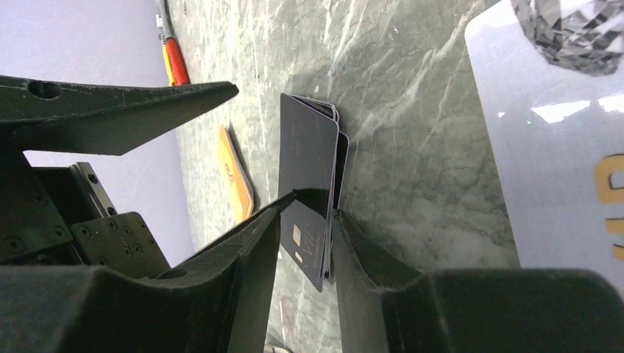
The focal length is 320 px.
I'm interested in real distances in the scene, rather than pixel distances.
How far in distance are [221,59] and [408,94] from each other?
0.759ft

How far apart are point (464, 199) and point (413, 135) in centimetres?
2.7

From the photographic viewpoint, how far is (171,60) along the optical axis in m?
0.459

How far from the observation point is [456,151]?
0.304 feet

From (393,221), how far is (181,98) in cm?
11.0

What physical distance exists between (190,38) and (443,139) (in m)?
0.394

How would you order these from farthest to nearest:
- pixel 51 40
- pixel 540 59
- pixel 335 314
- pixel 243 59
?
pixel 51 40
pixel 243 59
pixel 335 314
pixel 540 59

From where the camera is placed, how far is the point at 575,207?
2.40 inches

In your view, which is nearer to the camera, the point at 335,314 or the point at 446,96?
the point at 446,96

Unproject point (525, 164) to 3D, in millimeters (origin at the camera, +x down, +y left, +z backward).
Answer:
(-2, -44, -67)

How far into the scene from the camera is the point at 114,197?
2.114 feet

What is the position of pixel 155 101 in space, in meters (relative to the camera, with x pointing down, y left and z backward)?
(-0.033, 0.072, -0.140)

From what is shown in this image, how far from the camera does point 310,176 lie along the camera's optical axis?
6.28 inches

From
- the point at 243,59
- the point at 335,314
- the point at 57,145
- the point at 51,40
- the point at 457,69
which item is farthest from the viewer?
the point at 51,40

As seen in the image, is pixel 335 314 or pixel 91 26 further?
pixel 91 26

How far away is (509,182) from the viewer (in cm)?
7.1

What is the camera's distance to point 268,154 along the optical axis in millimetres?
224

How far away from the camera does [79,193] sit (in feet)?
0.518

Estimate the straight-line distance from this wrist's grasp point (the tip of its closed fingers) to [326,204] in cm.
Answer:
1.1

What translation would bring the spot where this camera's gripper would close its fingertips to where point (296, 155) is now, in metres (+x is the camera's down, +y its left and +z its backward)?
(-0.029, 0.005, -0.020)

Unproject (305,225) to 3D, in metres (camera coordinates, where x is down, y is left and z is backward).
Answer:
(0.027, 0.007, -0.173)

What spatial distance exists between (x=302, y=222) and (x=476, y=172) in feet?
0.344

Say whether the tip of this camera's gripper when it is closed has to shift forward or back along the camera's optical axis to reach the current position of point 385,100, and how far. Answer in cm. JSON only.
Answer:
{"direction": "back", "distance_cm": 3.5}

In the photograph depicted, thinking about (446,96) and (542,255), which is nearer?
(542,255)

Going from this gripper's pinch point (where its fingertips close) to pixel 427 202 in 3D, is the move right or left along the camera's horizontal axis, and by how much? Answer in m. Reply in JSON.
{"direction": "right", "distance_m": 0.042}

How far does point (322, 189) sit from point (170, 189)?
63.2cm

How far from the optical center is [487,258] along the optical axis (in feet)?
0.292
